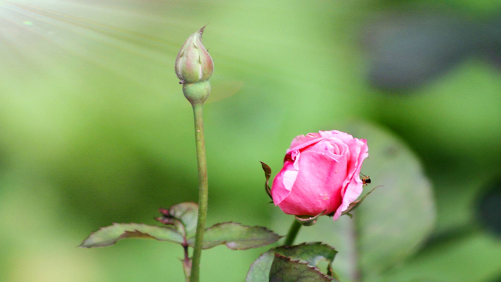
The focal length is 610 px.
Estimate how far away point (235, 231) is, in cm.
27.7
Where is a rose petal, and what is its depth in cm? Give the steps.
Location: (354, 179)
Edges: (336, 219), (366, 140)
Apparent size = √((366 - 336)² + (219 - 140)²) = 85 px
True size ≈ 3.4 cm
Distance = focal length · true size / apparent size = 610 · 3.4 / 85 = 24.4 cm
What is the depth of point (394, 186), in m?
0.396
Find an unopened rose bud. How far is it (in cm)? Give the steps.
Location: (320, 174)
Edges: (281, 210), (364, 139)
Apparent size = √((364 - 281)² + (210 - 139)²) = 109 px
True size ≈ 4.5 cm
Distance = focal length · true size / apparent size = 610 · 4.5 / 109 = 25.2 cm
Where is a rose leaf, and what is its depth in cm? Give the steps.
Location: (131, 232)
Edges: (83, 240), (179, 232)
Apparent size = √((179 - 83)² + (240 - 232)²) = 96 px
True size ≈ 4.3 cm
Distance = focal length · true size / apparent size = 610 · 4.3 / 96 = 27.3 cm
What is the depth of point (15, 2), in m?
0.361
